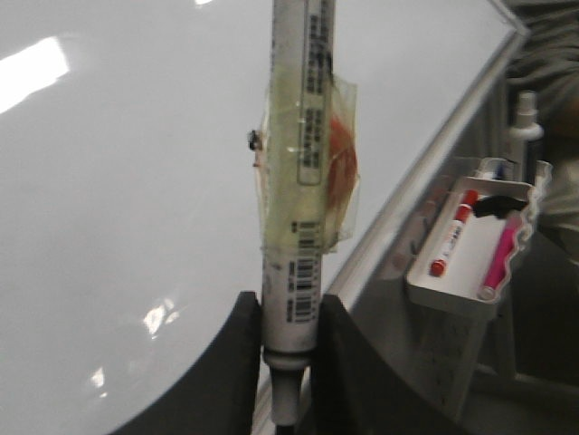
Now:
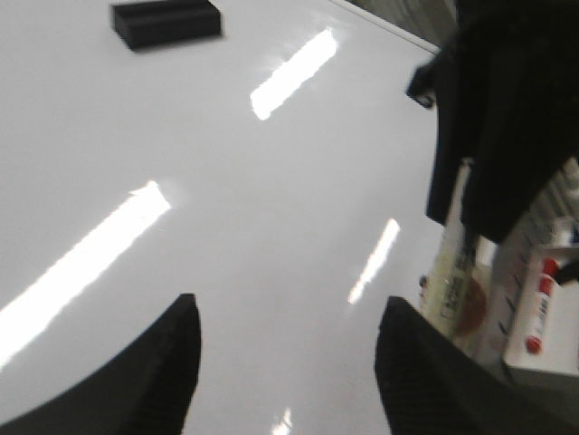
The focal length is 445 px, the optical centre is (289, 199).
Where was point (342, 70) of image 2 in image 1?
out of view
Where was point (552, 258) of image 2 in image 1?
[474, 190]
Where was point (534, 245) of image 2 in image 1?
[460, 176]
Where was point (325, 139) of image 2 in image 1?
out of view
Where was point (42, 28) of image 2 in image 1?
out of view
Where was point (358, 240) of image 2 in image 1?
hidden
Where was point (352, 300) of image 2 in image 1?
hidden
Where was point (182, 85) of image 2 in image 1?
out of view
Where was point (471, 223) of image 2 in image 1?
moved
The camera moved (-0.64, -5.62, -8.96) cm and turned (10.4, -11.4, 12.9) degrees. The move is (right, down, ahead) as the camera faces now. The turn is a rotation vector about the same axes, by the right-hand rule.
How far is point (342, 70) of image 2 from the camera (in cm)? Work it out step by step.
Same point in image 1: out of view, so can't triangulate
Depth ≈ 57.9 cm
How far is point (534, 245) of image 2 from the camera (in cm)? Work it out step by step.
Same point in image 1: (460, 176)
Lens distortion: small
With the camera's turn undone = (460, 176) rotated by (-10.4, 11.4, -12.9) degrees = (569, 206)
Shift in y = 206 − 245 = -39 px
Pixels from centre = 206 − 199 = 7 px
Depth = (focal length × move down − pixels from centre × move ahead) / shift = (445 × (-5.62) − 7 × (-8.96)) / (-39) = (-2500.9 − (-62.72)) / (-39) = -2438.18 / (-39) = 62.5 cm
